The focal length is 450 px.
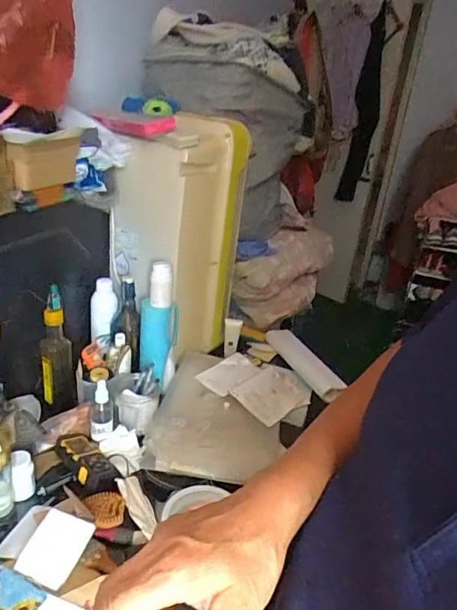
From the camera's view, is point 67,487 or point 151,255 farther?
point 151,255

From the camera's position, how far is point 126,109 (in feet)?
3.42

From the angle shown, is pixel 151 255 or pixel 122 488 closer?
pixel 122 488

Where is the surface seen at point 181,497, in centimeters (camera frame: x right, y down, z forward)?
(-7.7, 31.5, 74.3)

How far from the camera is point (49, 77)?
754 millimetres

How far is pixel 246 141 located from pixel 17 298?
0.57 metres

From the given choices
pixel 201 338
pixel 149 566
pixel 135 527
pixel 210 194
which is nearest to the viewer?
pixel 149 566

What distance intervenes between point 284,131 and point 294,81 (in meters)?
0.15

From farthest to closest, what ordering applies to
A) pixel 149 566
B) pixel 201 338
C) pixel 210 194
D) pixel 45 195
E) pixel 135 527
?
pixel 201 338
pixel 210 194
pixel 45 195
pixel 135 527
pixel 149 566

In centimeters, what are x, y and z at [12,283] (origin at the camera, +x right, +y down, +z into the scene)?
(-37.6, -3.7, 79.1)

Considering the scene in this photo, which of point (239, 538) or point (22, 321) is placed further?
point (22, 321)

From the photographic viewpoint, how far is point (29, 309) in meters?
0.83

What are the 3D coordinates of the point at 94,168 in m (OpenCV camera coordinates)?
(-0.264, -0.268, 0.896)

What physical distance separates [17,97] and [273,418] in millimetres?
725

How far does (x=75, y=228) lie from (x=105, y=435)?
412 millimetres

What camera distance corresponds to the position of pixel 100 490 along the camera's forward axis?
0.76m

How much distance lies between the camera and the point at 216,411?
890 millimetres

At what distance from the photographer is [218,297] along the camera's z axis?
1126mm

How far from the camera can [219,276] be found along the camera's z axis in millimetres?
1101

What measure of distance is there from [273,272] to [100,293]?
17.34 inches

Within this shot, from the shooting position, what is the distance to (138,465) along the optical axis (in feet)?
2.71

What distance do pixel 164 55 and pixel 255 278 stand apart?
1.978 ft

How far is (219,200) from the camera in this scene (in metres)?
1.00
